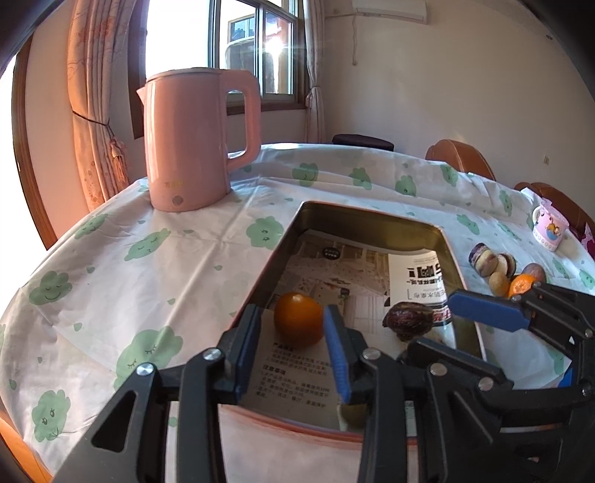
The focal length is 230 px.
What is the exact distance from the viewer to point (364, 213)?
0.717ft

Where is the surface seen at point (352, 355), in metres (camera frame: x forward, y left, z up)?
(0.077, -0.023, -0.038)

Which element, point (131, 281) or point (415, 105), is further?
point (415, 105)

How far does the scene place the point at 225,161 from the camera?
1.076 feet

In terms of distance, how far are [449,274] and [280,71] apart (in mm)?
2229

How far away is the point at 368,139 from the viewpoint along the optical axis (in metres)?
1.928

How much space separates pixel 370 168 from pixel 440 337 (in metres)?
0.331

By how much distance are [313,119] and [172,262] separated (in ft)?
7.490

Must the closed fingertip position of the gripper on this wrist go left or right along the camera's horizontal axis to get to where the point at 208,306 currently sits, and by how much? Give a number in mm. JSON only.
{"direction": "left", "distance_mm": 67}

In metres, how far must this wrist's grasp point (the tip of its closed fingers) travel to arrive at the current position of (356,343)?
0.052

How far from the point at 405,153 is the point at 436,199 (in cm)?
221.7

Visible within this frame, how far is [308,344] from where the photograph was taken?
137mm

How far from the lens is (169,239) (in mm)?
247

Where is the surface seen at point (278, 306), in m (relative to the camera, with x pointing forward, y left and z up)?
(0.145, 0.008, -0.034)

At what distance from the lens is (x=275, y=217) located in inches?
11.42

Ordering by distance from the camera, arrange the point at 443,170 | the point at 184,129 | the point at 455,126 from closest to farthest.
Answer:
the point at 184,129 < the point at 443,170 < the point at 455,126

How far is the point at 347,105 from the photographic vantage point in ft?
6.657

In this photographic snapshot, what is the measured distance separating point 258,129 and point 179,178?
0.467 feet

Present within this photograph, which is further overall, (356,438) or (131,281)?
(131,281)

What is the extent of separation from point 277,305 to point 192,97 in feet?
0.942

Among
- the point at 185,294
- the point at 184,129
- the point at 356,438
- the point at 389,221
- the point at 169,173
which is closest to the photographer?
the point at 356,438

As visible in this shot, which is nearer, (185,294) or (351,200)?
(185,294)

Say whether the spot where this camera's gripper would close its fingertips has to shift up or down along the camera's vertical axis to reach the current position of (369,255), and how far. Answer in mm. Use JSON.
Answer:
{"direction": "up", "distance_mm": 34}

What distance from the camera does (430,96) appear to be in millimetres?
1586

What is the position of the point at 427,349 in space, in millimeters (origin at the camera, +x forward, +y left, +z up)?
(86, -64, -45)

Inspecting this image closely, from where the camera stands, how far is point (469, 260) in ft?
0.709

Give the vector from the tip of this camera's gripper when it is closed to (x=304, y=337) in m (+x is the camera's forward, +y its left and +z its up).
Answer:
(0.003, -0.008, -0.016)
